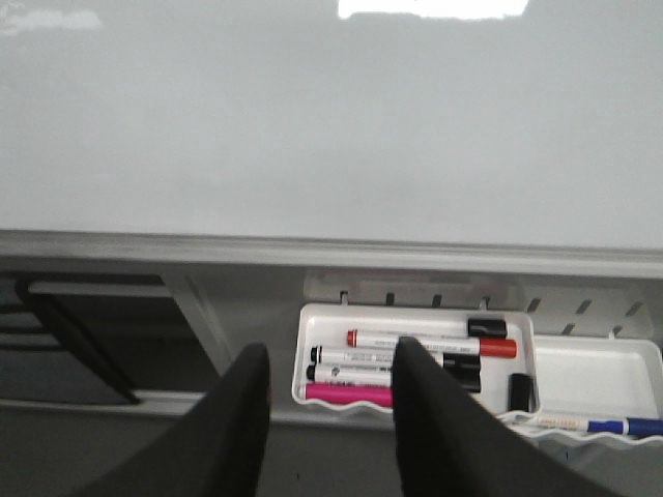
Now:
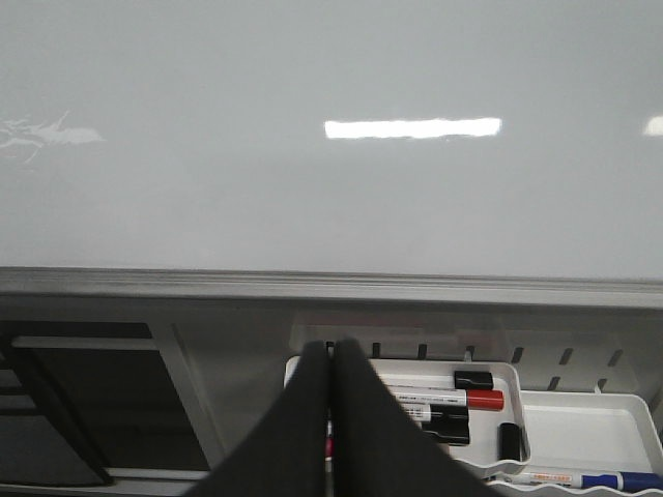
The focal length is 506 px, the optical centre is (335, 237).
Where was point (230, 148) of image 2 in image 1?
[234, 108]
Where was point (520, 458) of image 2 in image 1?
[529, 408]
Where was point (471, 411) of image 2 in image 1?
[483, 360]
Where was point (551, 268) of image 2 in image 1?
[579, 237]
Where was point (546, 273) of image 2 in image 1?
[573, 242]
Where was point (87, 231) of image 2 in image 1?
[88, 194]
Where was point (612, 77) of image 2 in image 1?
out of view
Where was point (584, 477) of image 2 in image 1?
[590, 423]
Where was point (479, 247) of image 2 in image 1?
[503, 215]
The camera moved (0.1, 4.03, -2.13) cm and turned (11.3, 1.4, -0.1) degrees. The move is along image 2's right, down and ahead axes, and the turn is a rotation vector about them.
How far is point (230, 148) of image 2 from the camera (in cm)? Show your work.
In image 1: (234, 108)
Lens distortion: small
Corrected for the turn = (234, 108) rotated by (-11.3, -1.4, 0.1) degrees = (224, 210)
Parallax in y = 210 − 148 = 62 px
Pixels from centre = 210 − 237 = -27 px
Depth = (focal length × move down − pixels from centre × move ahead) / parallax = (506 × 4.03 − (-27) × (-2.13)) / 62 = (2039.18 − 57.51) / 62 = 1981.67 / 62 = 32.0 cm
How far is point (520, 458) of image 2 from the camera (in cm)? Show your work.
In image 1: (529, 408)
Lens distortion: small
Corrected for the turn = (529, 408) rotated by (-11.3, -1.4, 0.1) degrees = (532, 527)
Parallax in y = 527 − 458 = 69 px
Pixels from centre = 527 − 237 = 290 px
Depth = (focal length × move down − pixels from centre × move ahead) / parallax = (506 × 4.03 − 290 × (-2.13)) / 69 = (2039.18 − (-617.7)) / 69 = 2656.88 / 69 = 38.5 cm
